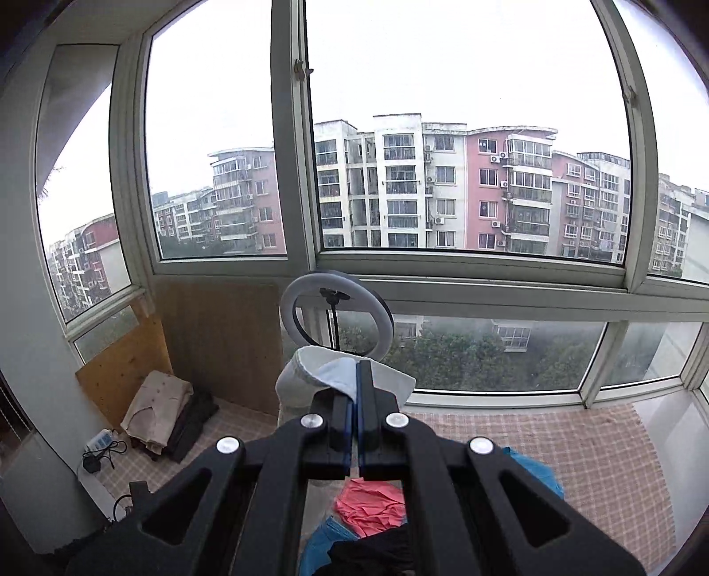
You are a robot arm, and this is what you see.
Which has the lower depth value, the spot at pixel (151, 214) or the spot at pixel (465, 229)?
the spot at pixel (465, 229)
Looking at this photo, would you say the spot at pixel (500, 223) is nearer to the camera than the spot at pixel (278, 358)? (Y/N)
Y
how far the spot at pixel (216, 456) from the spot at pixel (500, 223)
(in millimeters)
~654 mm
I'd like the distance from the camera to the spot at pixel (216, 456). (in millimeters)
~61 mm
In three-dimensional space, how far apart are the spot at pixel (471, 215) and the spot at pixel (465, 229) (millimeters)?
~37 mm
